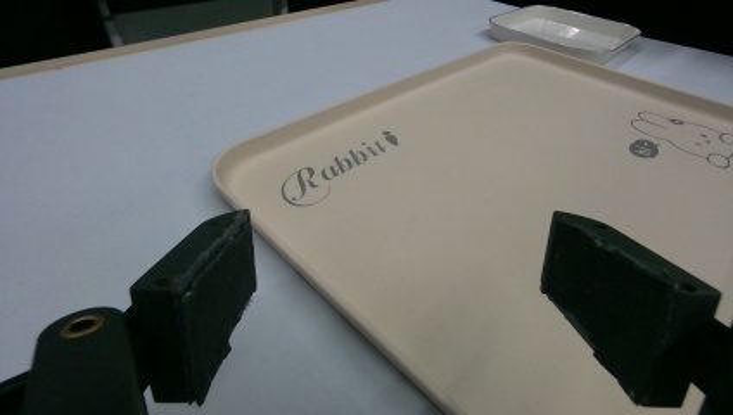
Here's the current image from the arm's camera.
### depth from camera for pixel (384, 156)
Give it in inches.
Approximately 10.2 inches.

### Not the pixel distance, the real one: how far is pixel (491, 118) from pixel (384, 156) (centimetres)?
Approximately 10.9 centimetres.

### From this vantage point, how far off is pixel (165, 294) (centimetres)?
Maybe 6.2 centimetres.

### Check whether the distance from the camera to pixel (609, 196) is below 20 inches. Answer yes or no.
Yes

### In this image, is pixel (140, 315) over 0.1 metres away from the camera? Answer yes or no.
No

